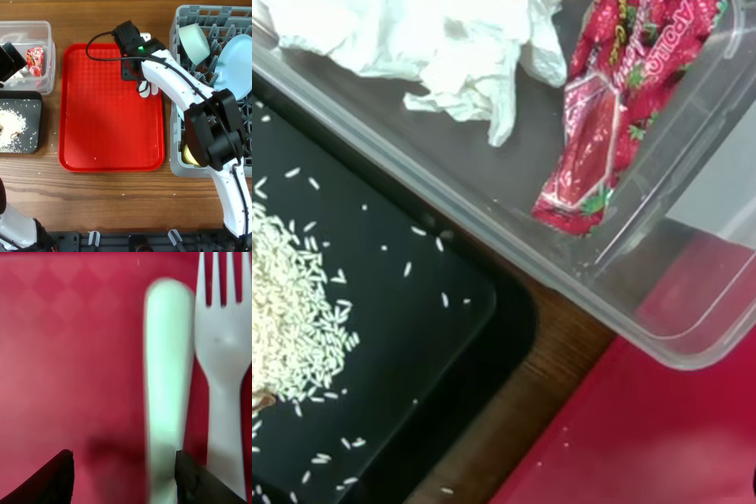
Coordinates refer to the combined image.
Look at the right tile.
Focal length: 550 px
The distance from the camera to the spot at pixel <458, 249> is 26.3 cm.
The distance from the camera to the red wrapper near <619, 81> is 23.8 cm.
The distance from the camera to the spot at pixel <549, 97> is 25.5 cm.
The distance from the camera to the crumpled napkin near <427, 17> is 20.4 cm.
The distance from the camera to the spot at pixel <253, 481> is 26.4 cm.
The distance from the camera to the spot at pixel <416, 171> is 15.9 cm.
